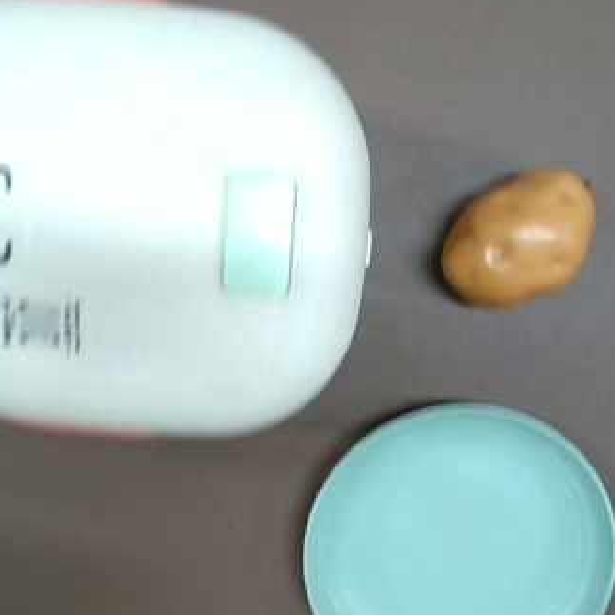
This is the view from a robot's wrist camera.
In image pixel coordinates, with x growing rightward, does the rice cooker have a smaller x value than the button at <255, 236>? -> yes
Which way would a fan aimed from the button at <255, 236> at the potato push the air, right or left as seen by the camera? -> right
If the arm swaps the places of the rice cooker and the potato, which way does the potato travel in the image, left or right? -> left
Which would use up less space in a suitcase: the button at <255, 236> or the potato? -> the button
